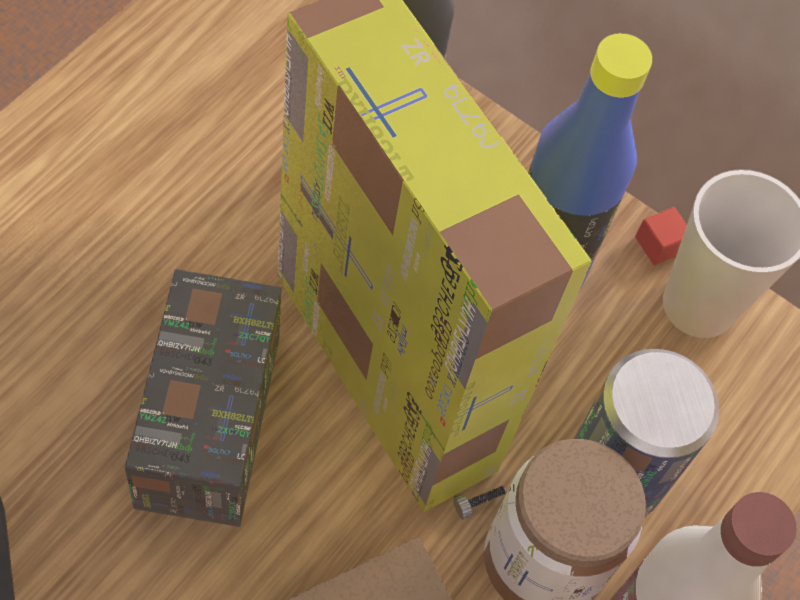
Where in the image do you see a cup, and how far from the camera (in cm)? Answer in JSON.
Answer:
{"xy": [744, 235], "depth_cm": 90.5}

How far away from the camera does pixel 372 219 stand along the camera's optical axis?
702mm

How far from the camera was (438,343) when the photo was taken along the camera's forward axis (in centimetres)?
69.5

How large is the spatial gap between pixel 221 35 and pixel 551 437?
383 millimetres

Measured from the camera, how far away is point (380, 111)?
65.9 centimetres

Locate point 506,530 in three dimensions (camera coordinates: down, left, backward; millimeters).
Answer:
(129, -59, -769)

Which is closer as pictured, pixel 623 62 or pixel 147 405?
pixel 623 62

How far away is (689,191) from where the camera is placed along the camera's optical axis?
1.469m

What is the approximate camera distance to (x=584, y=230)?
0.847 m

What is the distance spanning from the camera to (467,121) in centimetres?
66.1

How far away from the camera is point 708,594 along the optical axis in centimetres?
67.0

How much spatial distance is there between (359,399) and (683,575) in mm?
265

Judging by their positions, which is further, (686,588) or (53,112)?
(53,112)

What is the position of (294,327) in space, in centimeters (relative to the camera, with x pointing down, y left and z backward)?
(1.8, 6.9, -90.5)

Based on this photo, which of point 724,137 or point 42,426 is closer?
point 42,426

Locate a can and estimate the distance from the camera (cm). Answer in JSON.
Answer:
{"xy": [654, 417], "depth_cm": 76.5}

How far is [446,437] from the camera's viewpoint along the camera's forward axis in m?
0.749

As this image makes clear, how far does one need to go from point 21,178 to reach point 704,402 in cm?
47.9

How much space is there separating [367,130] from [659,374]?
23.7 centimetres
